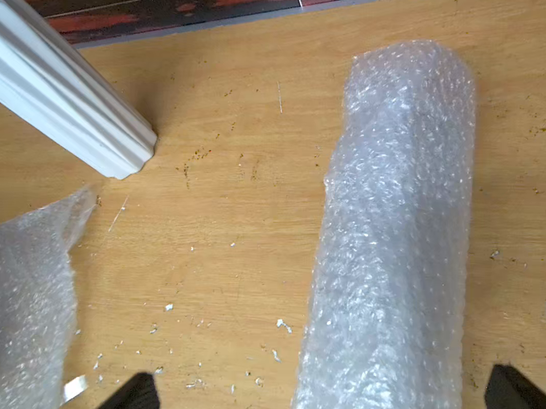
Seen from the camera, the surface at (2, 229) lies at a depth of 49 cm.
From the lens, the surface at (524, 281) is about 26 cm away.
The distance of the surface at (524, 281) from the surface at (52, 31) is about 46 cm.
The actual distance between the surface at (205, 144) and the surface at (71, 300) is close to 22 cm.
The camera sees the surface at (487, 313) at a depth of 26 cm.
